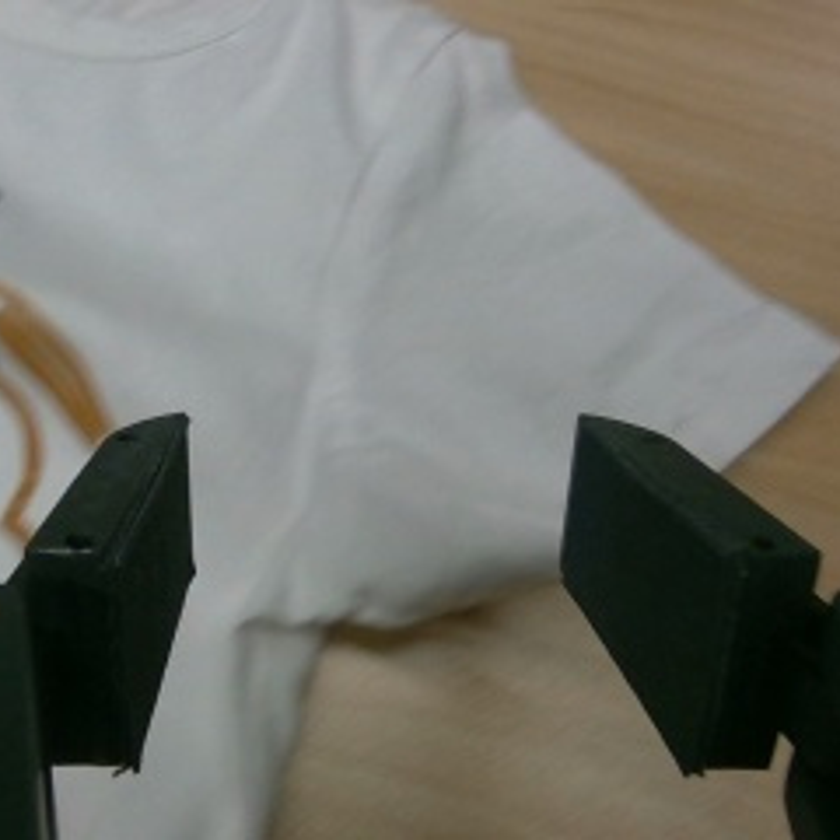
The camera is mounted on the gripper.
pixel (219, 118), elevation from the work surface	0 cm
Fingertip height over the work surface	5 cm
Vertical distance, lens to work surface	15 cm
